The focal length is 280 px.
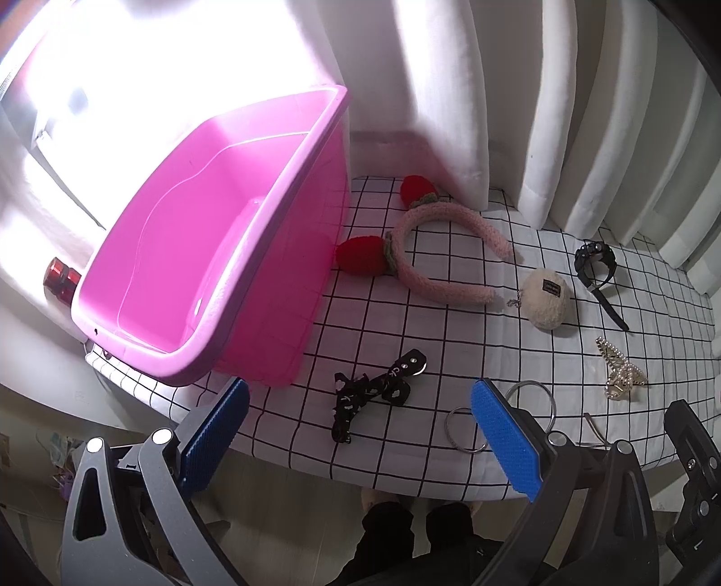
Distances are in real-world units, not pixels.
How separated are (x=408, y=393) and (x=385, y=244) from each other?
0.586ft

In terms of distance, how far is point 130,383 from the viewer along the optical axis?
1.087 feet

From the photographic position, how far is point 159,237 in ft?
0.953

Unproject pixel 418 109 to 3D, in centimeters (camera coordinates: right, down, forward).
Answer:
(8.0, -27.0, 31.4)

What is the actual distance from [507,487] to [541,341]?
182mm

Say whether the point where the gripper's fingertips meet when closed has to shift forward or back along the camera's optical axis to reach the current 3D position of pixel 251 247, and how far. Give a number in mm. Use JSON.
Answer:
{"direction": "forward", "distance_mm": 25}

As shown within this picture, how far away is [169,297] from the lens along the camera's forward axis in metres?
0.318

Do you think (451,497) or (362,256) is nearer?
(451,497)

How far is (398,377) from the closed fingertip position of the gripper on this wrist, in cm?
16.3

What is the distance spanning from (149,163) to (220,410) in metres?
0.631

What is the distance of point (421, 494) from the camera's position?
24.0 cm

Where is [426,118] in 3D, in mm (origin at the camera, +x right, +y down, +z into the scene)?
(90, -253, 314)

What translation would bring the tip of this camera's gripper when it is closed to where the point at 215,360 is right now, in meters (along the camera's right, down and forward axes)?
(-0.080, -0.003, 0.005)

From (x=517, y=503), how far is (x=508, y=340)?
0.956 metres

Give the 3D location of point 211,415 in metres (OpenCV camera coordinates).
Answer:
(-0.050, 0.038, 0.078)

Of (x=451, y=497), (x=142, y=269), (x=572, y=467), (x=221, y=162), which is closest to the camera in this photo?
(x=572, y=467)

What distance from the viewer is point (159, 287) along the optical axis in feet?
0.983

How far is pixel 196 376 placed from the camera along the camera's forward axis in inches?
5.19

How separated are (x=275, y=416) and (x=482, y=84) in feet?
1.481

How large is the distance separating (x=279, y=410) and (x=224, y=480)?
96.7 cm

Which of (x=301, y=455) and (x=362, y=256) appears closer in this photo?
(x=301, y=455)

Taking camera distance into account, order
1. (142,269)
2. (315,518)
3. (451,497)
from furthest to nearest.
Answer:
(315,518)
(142,269)
(451,497)

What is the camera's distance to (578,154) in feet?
0.818

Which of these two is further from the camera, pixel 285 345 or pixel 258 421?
pixel 258 421

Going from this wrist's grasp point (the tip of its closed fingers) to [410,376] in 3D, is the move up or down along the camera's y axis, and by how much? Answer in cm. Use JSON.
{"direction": "down", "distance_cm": 4.8}

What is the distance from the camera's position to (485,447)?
25.0 centimetres

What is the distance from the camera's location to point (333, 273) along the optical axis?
378 mm
